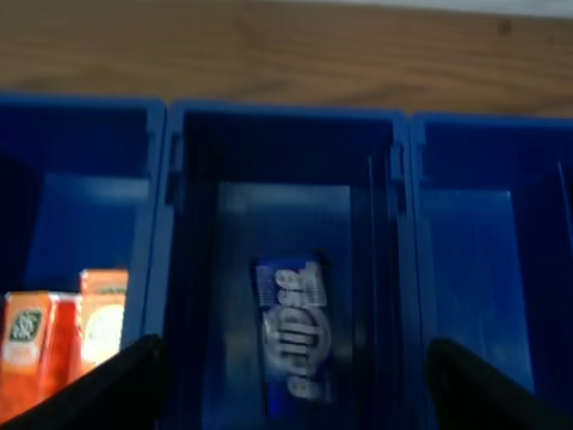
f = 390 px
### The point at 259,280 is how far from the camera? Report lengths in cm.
Seen from the camera, the point at 259,280 lies at a depth of 20.2 cm.

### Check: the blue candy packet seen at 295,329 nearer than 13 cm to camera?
No.

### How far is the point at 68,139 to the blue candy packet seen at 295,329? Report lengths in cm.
The segment joining the point at 68,139 and the blue candy packet seen at 295,329 has a length of 13.9 cm.

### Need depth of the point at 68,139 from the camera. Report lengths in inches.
Relative to the camera, the point at 68,139 sits at a depth of 7.2 in.

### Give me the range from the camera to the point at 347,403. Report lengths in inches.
The z-distance from the camera to the point at 347,403 is 8.0 in.

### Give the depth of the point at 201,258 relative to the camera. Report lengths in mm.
The camera is separated from the point at 201,258 by 193 mm.

